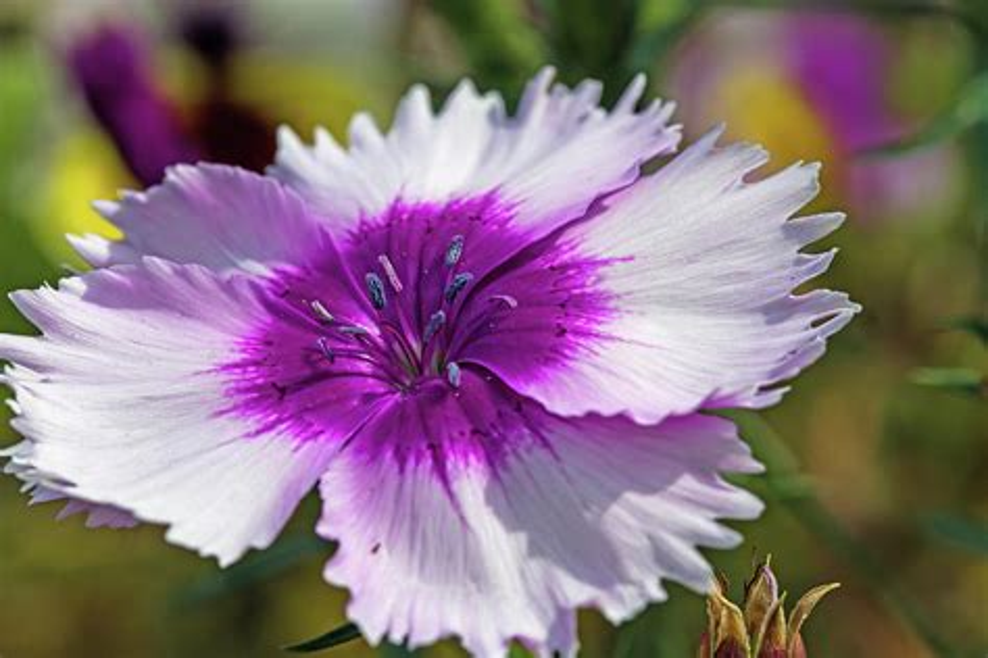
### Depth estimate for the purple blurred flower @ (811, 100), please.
Approximately 12.1 inches

